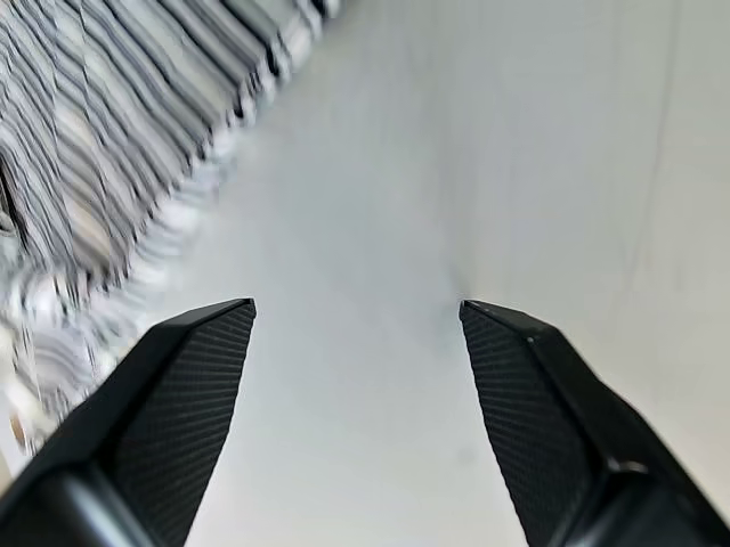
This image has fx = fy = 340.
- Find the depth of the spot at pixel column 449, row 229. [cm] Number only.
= 10.2
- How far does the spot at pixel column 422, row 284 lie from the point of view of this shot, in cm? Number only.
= 10.7
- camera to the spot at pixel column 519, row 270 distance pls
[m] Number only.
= 0.097
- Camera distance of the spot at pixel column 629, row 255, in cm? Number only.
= 8.8
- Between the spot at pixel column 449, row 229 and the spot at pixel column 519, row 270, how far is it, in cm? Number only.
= 2.3
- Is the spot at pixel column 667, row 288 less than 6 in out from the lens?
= yep
